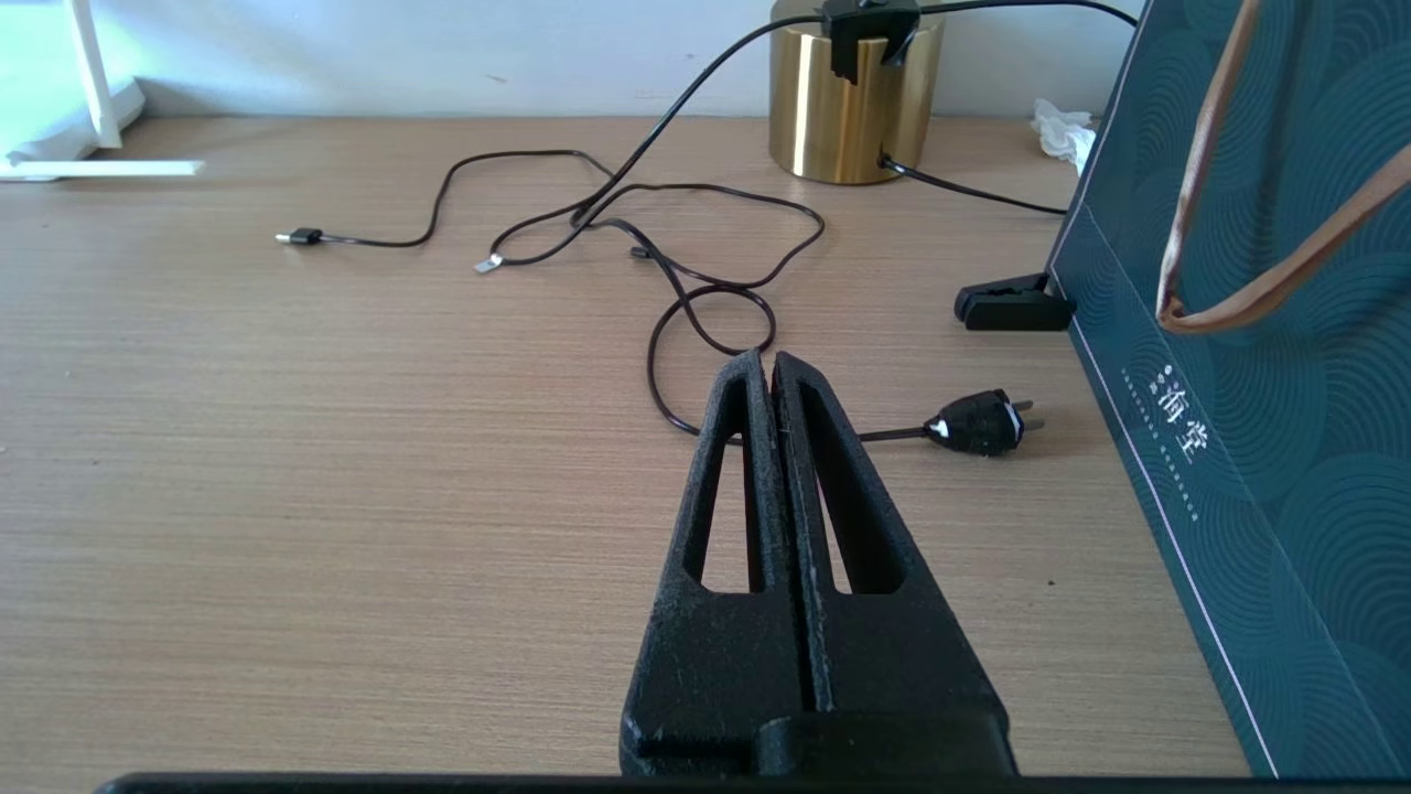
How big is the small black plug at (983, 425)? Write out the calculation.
Physical size ≈ 4.5 cm
Opposite edges: (934, 442), (1021, 413)
Size in pixels = √((1021 - 934)² + (442 - 413)²) = 92 px
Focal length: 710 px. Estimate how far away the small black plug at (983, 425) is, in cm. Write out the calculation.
Distance = focal length · physical size / size in pixels = 710 · 4.5 / 92 = 34.7 cm
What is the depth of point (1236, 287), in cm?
26.3
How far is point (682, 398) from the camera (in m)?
0.379
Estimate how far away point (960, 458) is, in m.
0.352
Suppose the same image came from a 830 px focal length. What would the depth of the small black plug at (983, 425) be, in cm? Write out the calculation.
Distance = focal length · physical size / size in pixels = 830 · 4.5 / 92 = 40.6 cm
